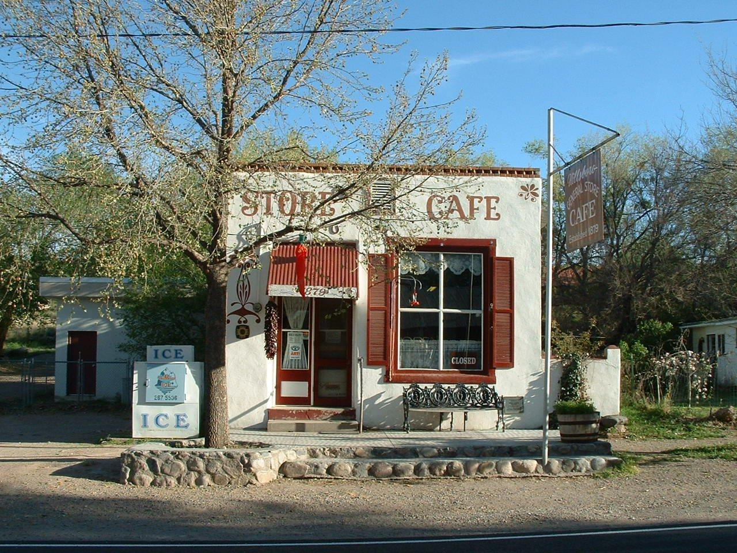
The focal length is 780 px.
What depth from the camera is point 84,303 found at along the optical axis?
778 inches

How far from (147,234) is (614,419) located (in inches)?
340

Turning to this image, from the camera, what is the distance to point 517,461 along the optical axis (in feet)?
35.7

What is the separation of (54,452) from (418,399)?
5.88 metres

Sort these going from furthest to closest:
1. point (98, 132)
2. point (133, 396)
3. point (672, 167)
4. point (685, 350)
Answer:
point (672, 167)
point (685, 350)
point (133, 396)
point (98, 132)

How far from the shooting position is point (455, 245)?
44.4ft

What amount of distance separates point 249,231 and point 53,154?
366 centimetres

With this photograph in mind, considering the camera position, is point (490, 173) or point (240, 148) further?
point (490, 173)

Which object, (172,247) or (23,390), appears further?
(23,390)

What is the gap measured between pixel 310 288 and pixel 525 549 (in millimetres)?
6534

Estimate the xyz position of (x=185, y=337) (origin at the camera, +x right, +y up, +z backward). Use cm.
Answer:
(-384, -127, -1627)

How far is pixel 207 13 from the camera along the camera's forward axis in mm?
10586

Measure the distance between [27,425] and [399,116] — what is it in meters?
10.3

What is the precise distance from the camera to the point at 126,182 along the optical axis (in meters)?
10.0

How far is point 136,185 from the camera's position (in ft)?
33.8

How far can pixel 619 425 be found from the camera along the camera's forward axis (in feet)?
45.4

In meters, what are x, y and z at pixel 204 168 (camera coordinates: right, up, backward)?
(-2.19, 1.44, -10.34)

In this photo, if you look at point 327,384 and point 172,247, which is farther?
point 327,384

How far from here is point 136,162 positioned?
1012 cm

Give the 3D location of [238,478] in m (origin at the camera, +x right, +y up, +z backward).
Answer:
(-1.70, -2.64, -10.14)

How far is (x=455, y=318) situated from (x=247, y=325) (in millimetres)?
3645

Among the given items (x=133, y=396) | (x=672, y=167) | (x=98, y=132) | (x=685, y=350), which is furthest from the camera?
(x=672, y=167)

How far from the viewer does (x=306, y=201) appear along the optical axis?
11.1 metres
